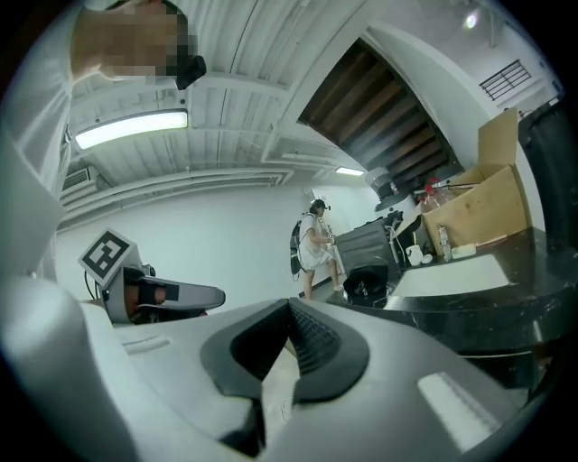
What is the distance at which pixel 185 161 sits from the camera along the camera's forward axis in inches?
67.60

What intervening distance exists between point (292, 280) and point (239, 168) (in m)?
2.045

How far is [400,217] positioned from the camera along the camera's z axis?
108.5cm

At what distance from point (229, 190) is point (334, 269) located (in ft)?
7.258

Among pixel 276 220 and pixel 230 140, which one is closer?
pixel 230 140

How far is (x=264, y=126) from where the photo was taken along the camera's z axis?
169.3cm

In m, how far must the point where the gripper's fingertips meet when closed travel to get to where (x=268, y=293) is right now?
2.171

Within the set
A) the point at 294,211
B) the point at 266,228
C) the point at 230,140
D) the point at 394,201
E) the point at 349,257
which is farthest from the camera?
the point at 294,211

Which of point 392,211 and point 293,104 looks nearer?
point 293,104

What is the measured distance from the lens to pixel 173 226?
5.611 ft

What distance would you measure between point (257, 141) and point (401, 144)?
223.9 centimetres

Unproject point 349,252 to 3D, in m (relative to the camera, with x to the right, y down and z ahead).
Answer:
(0.561, 0.203, 1.193)

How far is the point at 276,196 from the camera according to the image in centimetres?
269.3

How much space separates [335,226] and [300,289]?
5.268ft

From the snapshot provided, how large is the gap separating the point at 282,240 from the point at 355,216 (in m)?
2.319

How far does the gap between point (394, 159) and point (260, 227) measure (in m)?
2.504

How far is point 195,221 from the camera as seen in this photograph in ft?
6.166

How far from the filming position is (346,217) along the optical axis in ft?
10.978

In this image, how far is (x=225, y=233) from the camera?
6.668ft

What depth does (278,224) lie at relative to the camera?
8.226ft

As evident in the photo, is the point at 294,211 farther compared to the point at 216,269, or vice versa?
the point at 294,211

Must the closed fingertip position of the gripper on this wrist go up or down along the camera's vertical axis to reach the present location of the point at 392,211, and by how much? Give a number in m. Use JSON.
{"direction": "up", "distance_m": 0.284}

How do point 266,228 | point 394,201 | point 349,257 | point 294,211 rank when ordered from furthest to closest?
point 294,211 > point 266,228 > point 394,201 > point 349,257

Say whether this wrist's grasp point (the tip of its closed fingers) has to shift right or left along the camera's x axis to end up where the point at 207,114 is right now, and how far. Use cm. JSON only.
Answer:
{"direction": "left", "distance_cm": 94.8}

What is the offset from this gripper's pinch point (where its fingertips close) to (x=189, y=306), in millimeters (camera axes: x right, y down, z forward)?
(-106, 34, 17)

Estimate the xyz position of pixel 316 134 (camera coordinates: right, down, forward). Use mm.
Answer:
(441, -1495, 1862)

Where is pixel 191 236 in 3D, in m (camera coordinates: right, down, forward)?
(-1.438, 0.099, 1.792)
